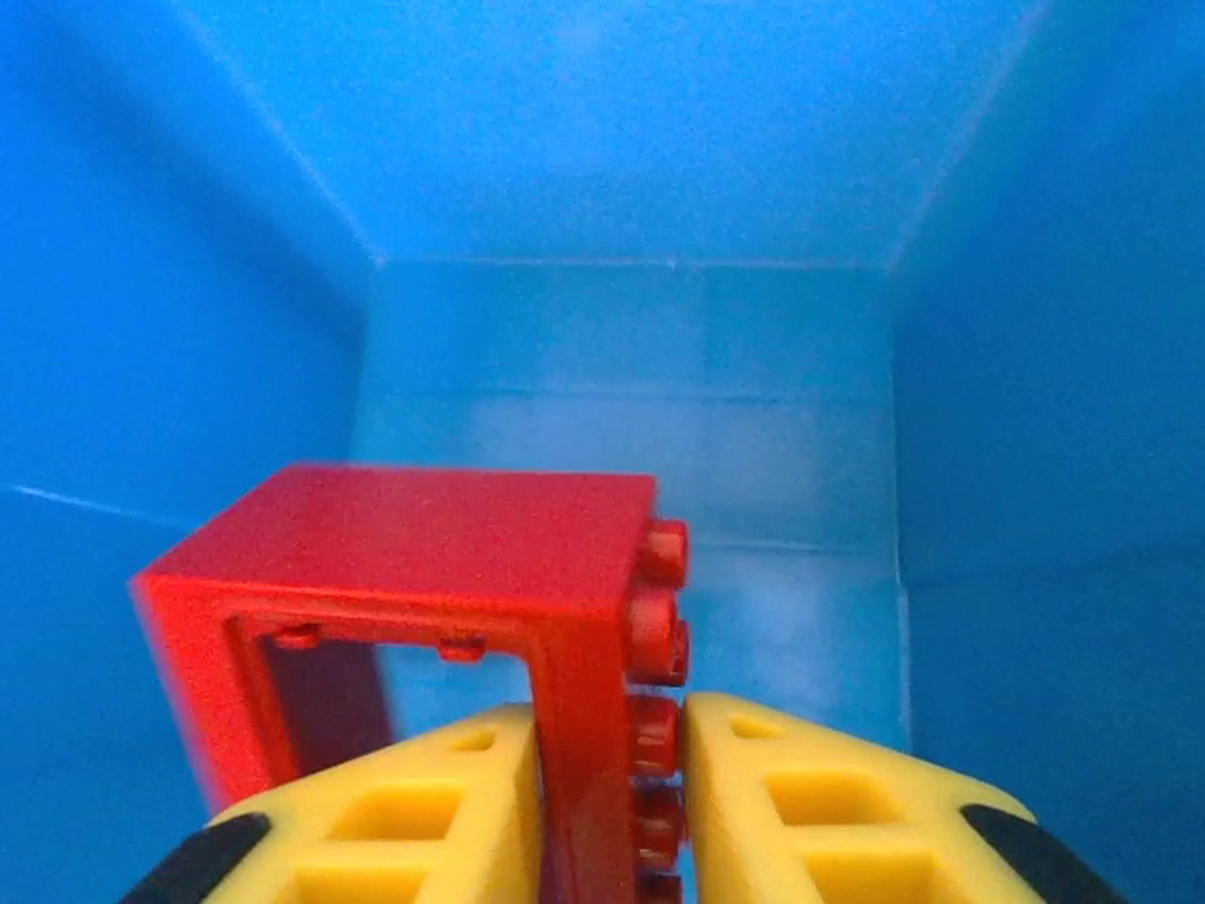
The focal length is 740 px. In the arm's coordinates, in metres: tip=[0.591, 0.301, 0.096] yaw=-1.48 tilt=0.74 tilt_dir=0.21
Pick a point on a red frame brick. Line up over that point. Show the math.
Red frame brick: at (405, 537)
Going straight down, the gripper lands at: (613, 731)
Offset right in the image ~ -0.020 m
Offset up in the image ~ 0.022 m
Image right, in the arm's axes = (cos(yaw), sin(yaw)) = (cos(-1.48), sin(-1.48)) = (0.091, -0.996)
Image up, in the arm's axes = (-sin(yaw), cos(yaw)) = (0.996, 0.091)
Move = offset right * image right + offset up * image up = -0.020 * (0.091, -0.996) + 0.022 * (0.996, 0.091) = (0.020, 0.022) m
New position = tip + move = (0.591, 0.301) + (0.020, 0.022) = (0.611, 0.323) m
Distance to move = sqrt(0.020**2 + 0.022**2) = 0.030 m
Lined up before the move (within 0.02 m)? 0.030 >= 0.02, so no
